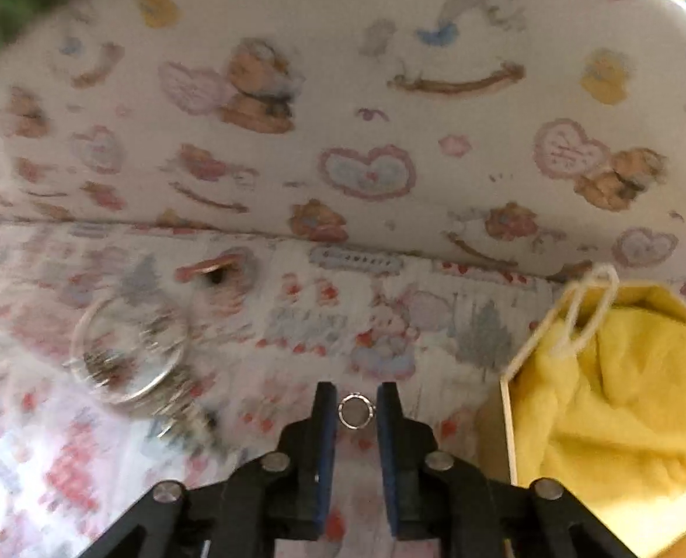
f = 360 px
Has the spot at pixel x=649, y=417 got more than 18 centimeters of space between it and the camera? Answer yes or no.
no
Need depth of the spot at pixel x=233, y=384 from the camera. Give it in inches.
~5.4 inches
